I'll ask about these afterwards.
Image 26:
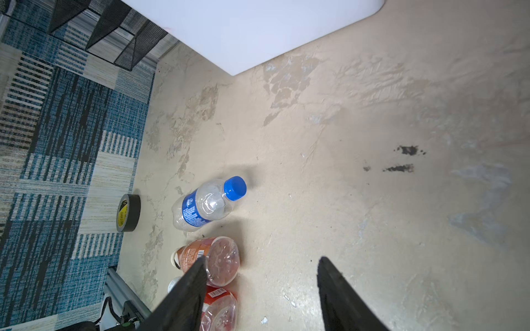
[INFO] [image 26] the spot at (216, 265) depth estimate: 0.242m
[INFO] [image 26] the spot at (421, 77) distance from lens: 0.182m
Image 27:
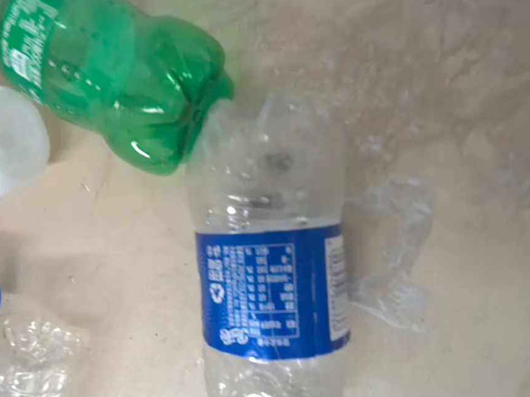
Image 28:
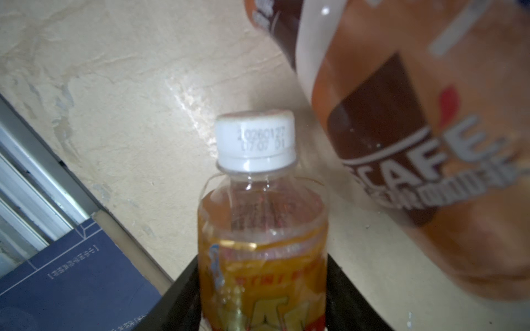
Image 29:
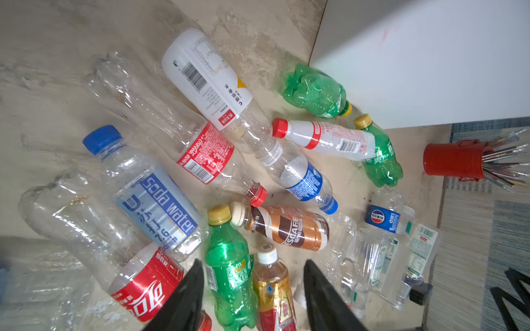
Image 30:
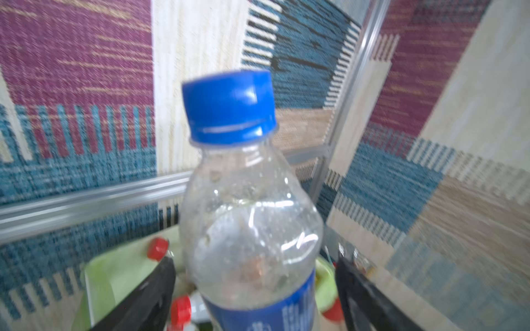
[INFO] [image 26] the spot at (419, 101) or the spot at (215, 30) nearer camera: The spot at (419, 101)
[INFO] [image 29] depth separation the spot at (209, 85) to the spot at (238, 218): 0.059m
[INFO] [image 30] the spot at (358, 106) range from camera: 0.585m
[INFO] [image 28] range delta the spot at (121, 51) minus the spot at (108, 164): -0.021m
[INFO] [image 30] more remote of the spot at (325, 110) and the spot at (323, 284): The spot at (325, 110)
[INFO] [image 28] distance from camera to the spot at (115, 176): 0.116m
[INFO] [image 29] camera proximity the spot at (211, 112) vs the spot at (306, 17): The spot at (211, 112)
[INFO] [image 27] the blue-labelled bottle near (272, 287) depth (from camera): 0.146m
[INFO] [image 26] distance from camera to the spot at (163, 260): 0.418m
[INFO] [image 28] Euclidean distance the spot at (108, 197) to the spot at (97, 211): 0.020m
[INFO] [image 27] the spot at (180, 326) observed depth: 0.212m
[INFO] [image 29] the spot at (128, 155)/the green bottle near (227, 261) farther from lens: The green bottle near (227, 261)
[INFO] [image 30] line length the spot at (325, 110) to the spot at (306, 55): 0.198m
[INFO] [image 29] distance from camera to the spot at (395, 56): 0.273m
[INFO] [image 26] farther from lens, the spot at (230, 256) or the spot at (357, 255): The spot at (230, 256)
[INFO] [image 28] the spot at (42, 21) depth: 0.091m
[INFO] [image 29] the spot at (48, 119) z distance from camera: 0.189m
